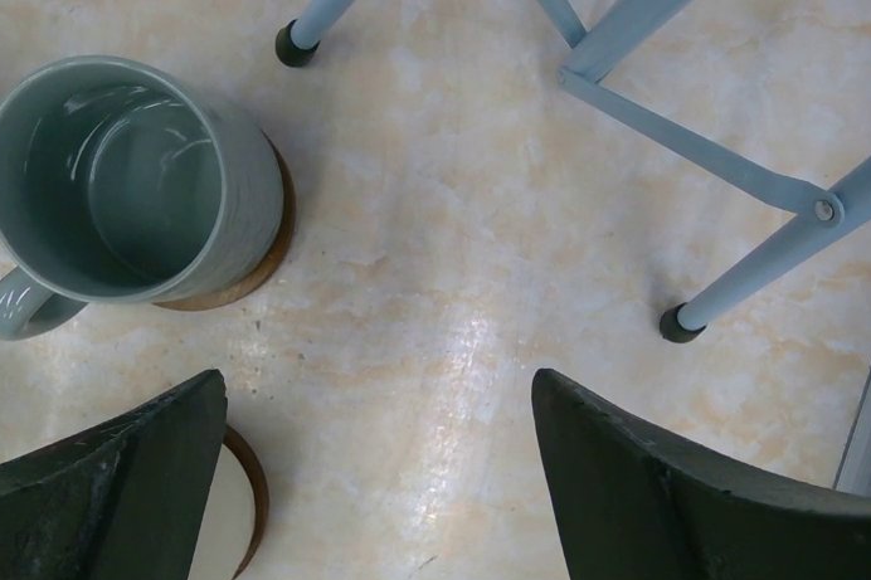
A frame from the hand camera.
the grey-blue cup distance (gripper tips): 199 millimetres
